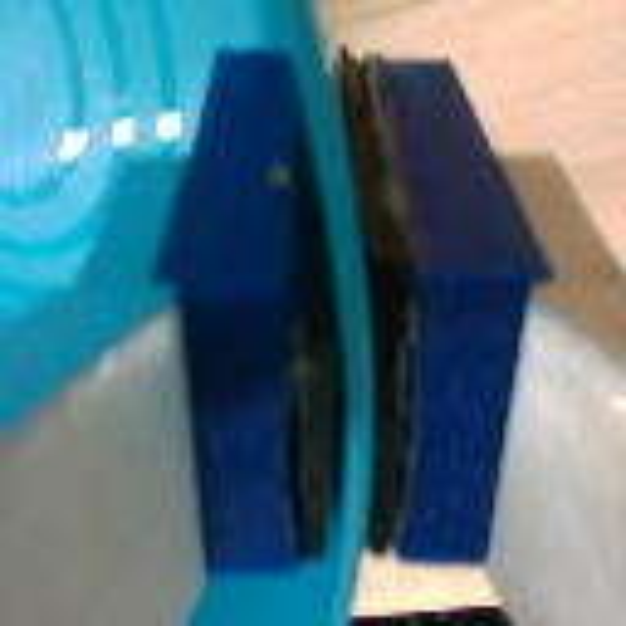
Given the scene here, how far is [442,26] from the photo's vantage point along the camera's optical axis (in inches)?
15.59

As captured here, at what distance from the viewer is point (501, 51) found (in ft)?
1.312

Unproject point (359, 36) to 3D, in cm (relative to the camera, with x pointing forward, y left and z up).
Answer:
(40.6, -3.0, 13.8)

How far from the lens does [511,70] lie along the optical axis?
16.01 inches

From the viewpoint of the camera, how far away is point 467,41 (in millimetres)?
398

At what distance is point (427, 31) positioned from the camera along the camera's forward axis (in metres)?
0.398

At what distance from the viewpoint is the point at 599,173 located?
42.9 cm

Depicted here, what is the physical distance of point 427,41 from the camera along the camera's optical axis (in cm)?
40.0

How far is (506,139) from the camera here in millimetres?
426

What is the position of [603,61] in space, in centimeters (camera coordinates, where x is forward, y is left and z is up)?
(39.6, -18.8, 12.2)

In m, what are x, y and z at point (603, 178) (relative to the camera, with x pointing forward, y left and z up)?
(0.430, -0.204, 0.070)

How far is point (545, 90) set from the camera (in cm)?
41.1
